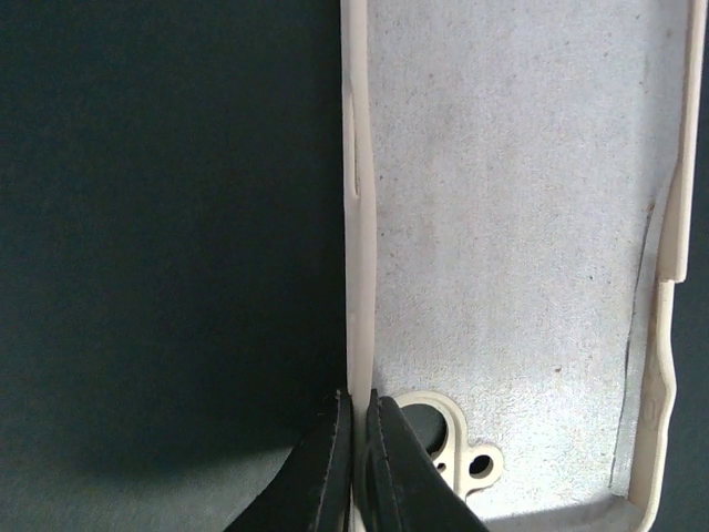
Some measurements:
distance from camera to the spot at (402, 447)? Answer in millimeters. 68 millimeters
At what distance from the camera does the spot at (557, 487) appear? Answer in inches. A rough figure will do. 4 inches
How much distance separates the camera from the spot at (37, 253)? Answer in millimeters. 79 millimeters
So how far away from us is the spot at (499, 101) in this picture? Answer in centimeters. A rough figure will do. 9 centimeters
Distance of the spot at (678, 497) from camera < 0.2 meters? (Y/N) Y
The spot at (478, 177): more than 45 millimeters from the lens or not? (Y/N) Y
